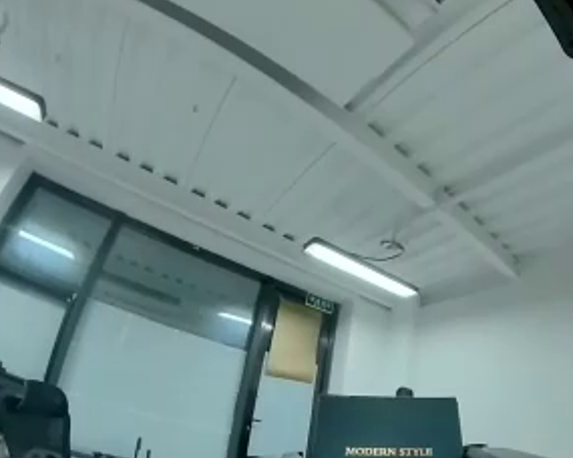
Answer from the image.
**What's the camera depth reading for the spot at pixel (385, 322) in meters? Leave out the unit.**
3.65

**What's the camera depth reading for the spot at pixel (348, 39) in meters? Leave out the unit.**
1.26

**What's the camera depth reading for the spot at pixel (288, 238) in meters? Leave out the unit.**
3.37

